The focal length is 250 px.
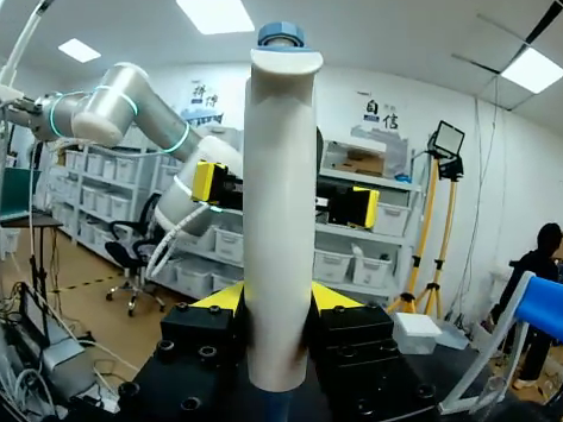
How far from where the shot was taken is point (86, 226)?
7.974 feet

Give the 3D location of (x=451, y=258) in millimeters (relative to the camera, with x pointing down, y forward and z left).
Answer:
(510, 2078, -1707)

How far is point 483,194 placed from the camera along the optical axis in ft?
6.656

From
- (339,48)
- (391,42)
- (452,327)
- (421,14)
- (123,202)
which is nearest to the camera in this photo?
(452,327)

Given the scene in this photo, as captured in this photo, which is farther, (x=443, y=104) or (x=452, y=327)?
(x=443, y=104)

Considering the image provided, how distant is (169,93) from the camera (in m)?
2.755

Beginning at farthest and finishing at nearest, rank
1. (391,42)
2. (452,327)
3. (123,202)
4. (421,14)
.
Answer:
(123,202) → (391,42) → (421,14) → (452,327)

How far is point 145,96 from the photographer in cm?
46.2

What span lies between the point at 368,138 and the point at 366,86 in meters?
0.594

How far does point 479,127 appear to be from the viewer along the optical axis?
2.033m

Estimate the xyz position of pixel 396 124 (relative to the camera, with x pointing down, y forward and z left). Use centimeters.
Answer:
(-85.7, 223.2, -116.9)

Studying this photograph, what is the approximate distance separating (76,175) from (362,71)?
13.007ft

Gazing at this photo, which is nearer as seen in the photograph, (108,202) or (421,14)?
(421,14)

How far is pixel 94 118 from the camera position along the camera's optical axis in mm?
382

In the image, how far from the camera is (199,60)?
8.635 ft

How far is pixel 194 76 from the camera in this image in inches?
105.82

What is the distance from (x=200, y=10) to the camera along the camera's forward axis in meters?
1.612

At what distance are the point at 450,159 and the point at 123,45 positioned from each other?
3.876 m

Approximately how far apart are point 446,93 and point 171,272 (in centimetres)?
339.0

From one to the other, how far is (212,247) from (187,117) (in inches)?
64.56

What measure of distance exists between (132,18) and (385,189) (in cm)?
314.8

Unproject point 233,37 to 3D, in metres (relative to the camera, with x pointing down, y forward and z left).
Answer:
(-1.777, 2.102, 0.491)
